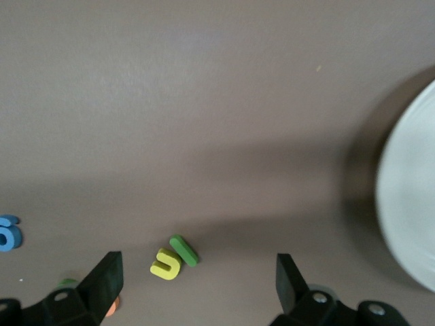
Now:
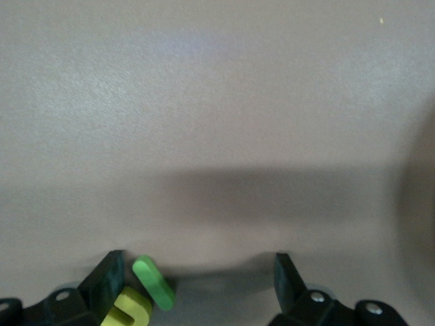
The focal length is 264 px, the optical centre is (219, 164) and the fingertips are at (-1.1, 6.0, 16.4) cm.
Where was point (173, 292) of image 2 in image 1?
[196, 256]
